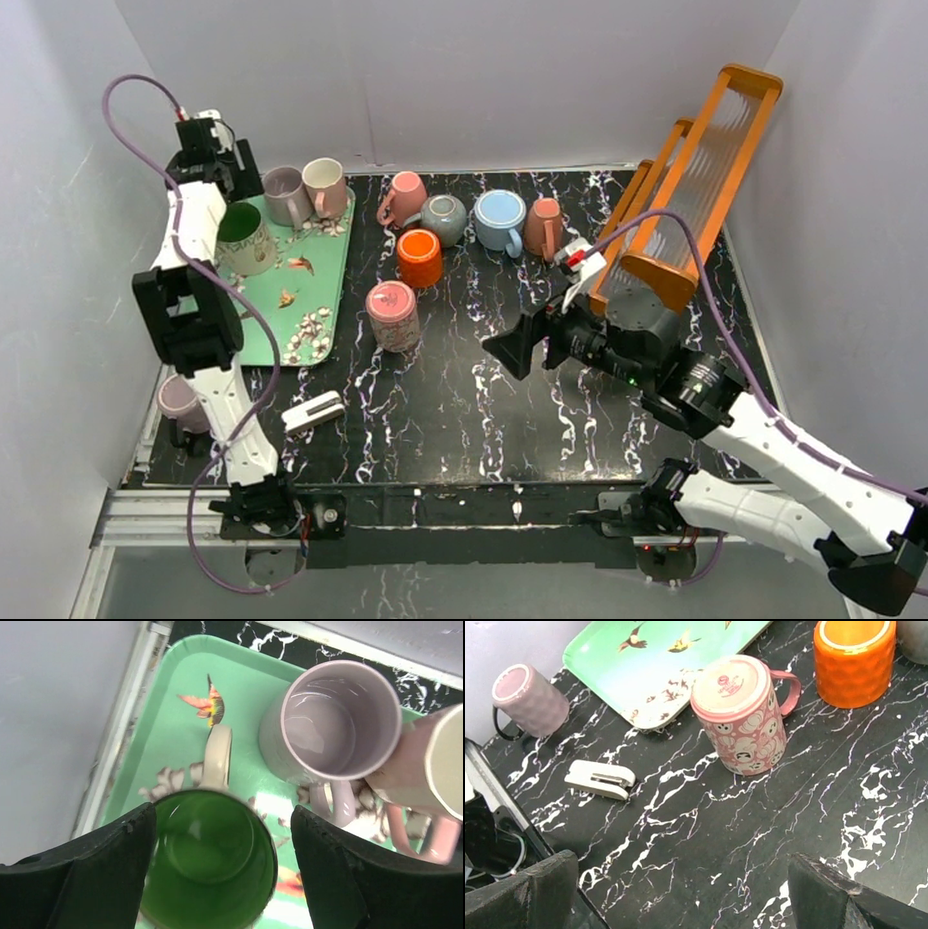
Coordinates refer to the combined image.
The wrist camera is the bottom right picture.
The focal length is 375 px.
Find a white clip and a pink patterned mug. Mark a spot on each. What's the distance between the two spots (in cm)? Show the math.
White clip: pixel (601, 778), depth ≈ 51.7 cm
Pink patterned mug: pixel (739, 709), depth ≈ 36.5 cm
Gap in the image plane ≈ 18.3 cm
Depth gap = 51.7 - 36.5 = 15.2 cm
Straight-line distance = sqrt(gap in the image plane^2 + depth gap^2) = sqrt(18.3^2 + 15.2^2) = 23.8 cm
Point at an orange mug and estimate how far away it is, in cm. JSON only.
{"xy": [855, 639], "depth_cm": 39.1}
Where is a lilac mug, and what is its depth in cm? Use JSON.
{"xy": [528, 696], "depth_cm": 56.7}
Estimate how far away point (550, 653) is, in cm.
70.6
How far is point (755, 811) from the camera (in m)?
0.444
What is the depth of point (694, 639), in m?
0.589
